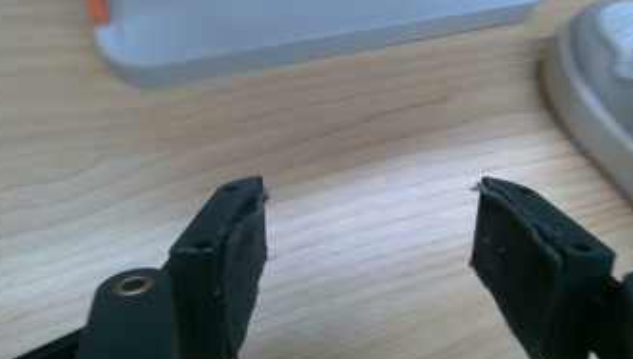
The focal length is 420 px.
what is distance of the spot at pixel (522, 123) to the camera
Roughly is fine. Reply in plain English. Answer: 19 cm, roughly.
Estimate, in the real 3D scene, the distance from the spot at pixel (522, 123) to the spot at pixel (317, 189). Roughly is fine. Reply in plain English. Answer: Just about 11 cm.
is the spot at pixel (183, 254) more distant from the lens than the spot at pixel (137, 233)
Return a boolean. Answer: false
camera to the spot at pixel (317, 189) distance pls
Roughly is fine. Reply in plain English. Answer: The camera is 17 cm from the spot at pixel (317, 189).
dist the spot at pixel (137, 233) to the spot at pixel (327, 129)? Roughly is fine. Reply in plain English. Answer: Somewhere around 9 cm.
